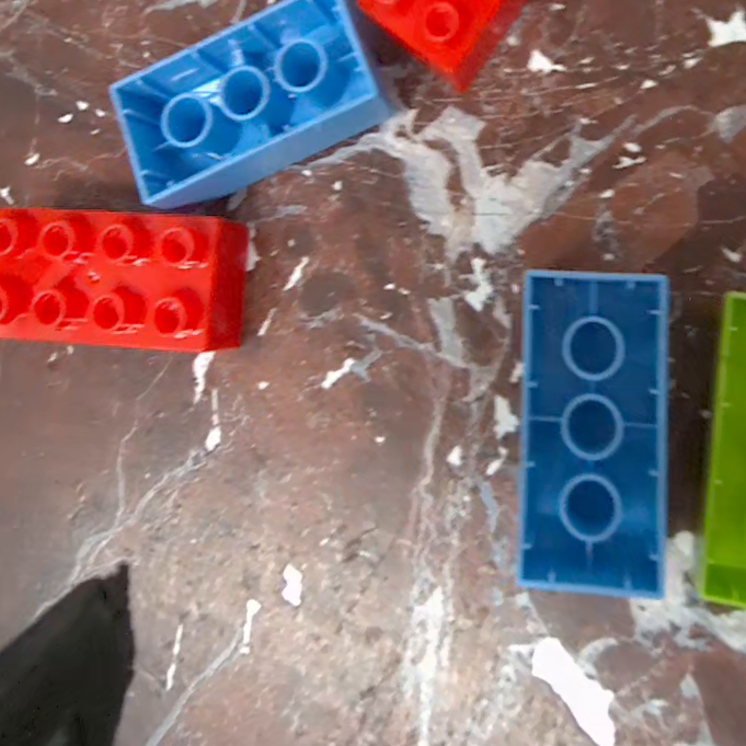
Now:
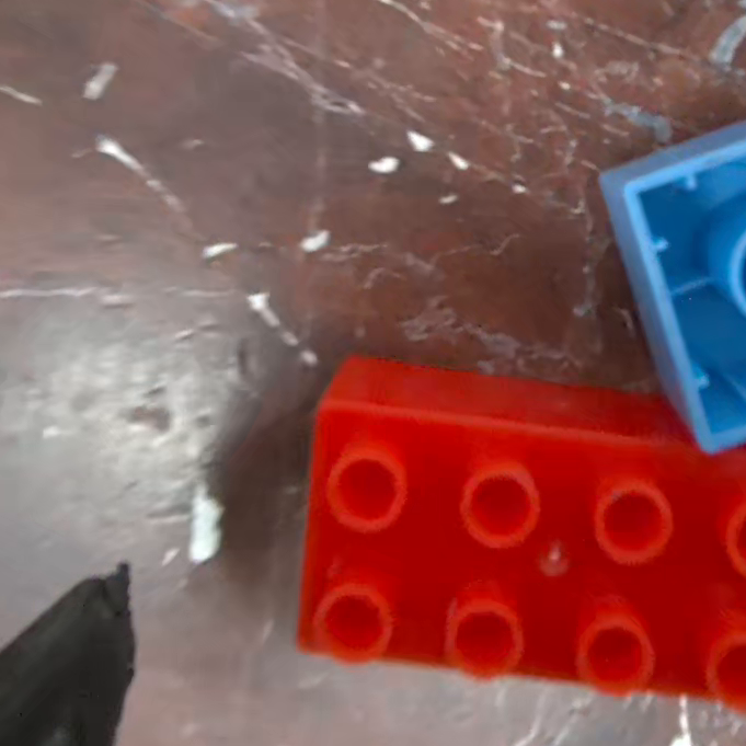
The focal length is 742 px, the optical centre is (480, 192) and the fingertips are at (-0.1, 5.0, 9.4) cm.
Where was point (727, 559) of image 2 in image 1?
[156, 258]
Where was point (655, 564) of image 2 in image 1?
[125, 264]
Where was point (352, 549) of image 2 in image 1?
out of view
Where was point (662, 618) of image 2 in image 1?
[127, 292]
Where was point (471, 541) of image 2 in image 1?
[43, 259]
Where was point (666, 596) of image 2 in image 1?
[130, 280]
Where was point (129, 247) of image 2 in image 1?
out of view
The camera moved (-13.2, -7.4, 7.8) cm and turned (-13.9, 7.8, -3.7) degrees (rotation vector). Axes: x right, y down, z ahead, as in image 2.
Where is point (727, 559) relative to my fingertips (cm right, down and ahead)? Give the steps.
Same point in image 1: (156, 258)
Lens distortion: small
Corrected for the turn = (156, 258) rotated by (13.9, -7.8, 3.7) degrees = (24, 48)
Shift in x = 24 − 727 = -703 px
Pixels from centre = 24 − 480 = -456 px
Depth = (focal length × move right − pixels from centre × move ahead) / shift = (742 × (-13.2) − (-456) × 7.8) / (-703) = (-9794.4 − (-3556.8)) / (-703) = -6237.6 / (-703) = 8.9 cm
Right of the camera ≈ 3.0 cm
Down from the camera ≈ 4.1 cm
Offset = (right, down, depth) − fingertips = (3.0, 4.1, 8.9) − (-0.1, 5.0, 9.4) = (3.1, -0.9, -0.5) cm
Between the fingers? maybe
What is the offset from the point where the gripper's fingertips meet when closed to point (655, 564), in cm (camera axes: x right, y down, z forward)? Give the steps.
Same point in image 1: (125, 264)
Lens distortion: small
Corrected for the turn = (125, 264) rotated by (13.9, -7.8, 3.7) degrees = (-12, 52)
Shift in x = -12 − 655 = -667 px
Pixels from centre = -12 − 480 = -492 px
Depth = (focal length × move right − pixels from centre × move ahead) / shift = (742 × (-13.2) − (-492) × 7.8) / (-667) = (-9794.4 − (-3837.6)) / (-667) = -5956.8 / (-667) = 8.9 cm
Right of the camera ≈ 2.1 cm
Down from the camera ≈ 4.2 cm
Offset = (right, down, depth) − fingertips = (2.1, 4.2, 8.9) − (-0.1, 5.0, 9.4) = (2.2, -0.8, -0.5) cm
Between the fingers? maybe
